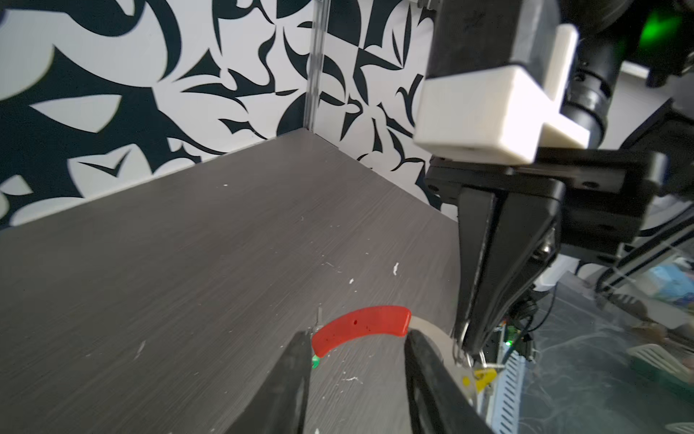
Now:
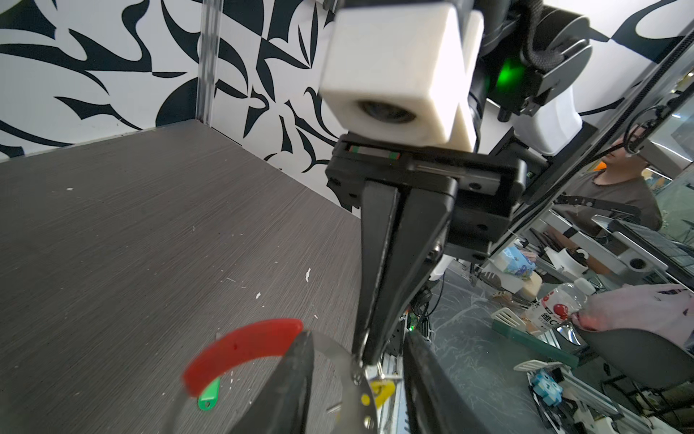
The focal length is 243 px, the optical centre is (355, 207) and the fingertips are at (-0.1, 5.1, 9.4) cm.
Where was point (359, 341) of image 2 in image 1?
[459, 329]
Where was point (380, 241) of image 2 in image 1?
[477, 242]
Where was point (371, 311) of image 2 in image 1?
[470, 305]
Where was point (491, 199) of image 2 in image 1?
[614, 197]
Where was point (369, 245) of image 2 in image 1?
[467, 245]
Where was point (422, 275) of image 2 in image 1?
[527, 276]
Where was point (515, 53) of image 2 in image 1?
[665, 2]
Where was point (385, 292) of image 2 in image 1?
[484, 289]
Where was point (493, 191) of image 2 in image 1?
[617, 188]
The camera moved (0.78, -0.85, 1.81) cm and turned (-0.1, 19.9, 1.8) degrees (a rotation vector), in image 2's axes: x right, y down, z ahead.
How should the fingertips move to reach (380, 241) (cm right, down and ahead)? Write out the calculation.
Same point in image 1: (477, 242)
Lens distortion: small
Corrected for the turn = (477, 242) rotated by (0.1, -19.9, -1.8) degrees = (385, 236)
Disparity in x = 385 - 380 = 5 px, too small to triangulate
Depth by eye: about 11.9 cm
Right of the camera: about 1.2 cm
Down from the camera: about 1.5 cm
Offset = (right, down, depth) - fingertips = (1.2, 1.5, 11.9) - (-0.1, 5.1, 9.4) = (1.3, -3.6, 2.5) cm
Is that point where the fingertips would close? no
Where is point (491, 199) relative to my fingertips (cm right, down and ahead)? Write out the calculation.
Same point in image 1: (614, 197)
Lens distortion: small, but non-square pixels can throw off triangulation
Depth by eye: about 13.0 cm
Right of the camera = (x - centre x) * depth / focal length = (491 - 355) * 13.0 / 243 = 7.3 cm
Down from the camera = (y - centre y) * depth / focal length = (199 - 207) * 13.0 / 243 = -0.4 cm
Offset = (right, down, depth) - fingertips = (7.3, -0.4, 13.0) - (-0.1, 5.1, 9.4) = (7.4, -5.5, 3.6) cm
Is that point where the fingertips would close? no
